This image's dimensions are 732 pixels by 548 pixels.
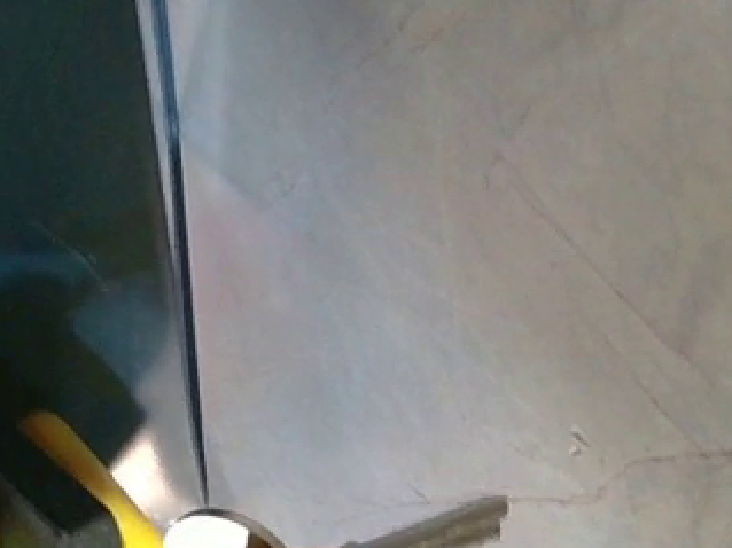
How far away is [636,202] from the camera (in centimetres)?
12.9

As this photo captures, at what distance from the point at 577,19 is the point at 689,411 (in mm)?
57

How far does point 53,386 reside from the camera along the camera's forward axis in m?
0.144

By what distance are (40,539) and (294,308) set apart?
139mm

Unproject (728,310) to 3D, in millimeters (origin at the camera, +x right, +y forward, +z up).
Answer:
(46, 122, -5)

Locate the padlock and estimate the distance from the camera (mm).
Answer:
[35, 462], 108 mm

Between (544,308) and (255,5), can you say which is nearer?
(544,308)

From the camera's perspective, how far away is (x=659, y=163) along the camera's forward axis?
123 millimetres

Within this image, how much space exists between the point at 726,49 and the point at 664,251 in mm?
29

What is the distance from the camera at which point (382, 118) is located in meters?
0.175

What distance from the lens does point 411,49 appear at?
161 millimetres

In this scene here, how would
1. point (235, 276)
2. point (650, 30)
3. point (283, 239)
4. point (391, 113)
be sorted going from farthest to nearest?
point (235, 276) > point (283, 239) > point (391, 113) > point (650, 30)

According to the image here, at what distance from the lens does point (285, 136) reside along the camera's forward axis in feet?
0.697

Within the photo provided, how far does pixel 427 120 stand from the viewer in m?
0.163

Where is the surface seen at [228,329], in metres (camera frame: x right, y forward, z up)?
(-0.045, 0.288, -0.018)

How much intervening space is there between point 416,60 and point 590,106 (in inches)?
1.58

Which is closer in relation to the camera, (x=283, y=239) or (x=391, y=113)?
(x=391, y=113)

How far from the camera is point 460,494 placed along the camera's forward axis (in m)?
0.195

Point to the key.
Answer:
[423, 530]
